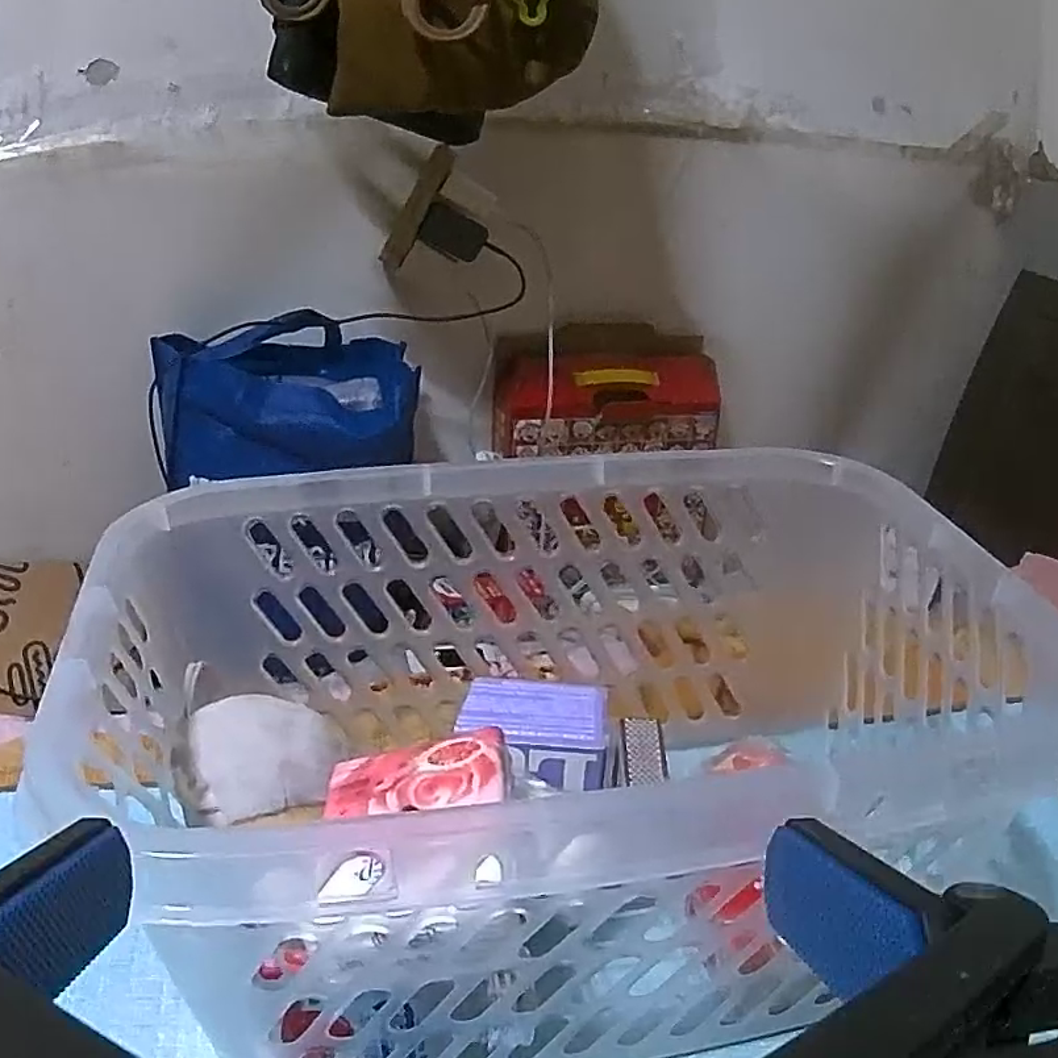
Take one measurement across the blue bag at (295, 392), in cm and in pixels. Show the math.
Physical size ~ 28.5 cm
Edge pixels: (148, 409), (421, 378)
Size in the image = sqrt((421 - 148)**2 + (409 - 378)**2) = 275 px
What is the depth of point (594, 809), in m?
0.20
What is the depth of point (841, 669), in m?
0.36
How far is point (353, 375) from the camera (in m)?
0.97
